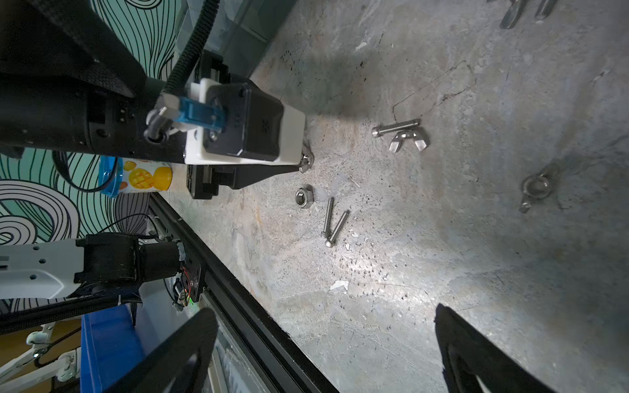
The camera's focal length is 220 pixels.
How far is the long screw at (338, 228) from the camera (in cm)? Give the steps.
Actual span ≈ 3.7 cm
Edge pixels: (327, 246), (349, 211)
Apparent span = √((349 − 327)² + (246 − 211)²) = 41 px
Distance from the camera = focal length × actual span ÷ apparent span = 220 × 3.7 ÷ 41 = 19.9 cm
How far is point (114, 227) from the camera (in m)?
0.61
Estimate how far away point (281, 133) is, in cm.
12.5
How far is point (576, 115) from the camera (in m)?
0.11
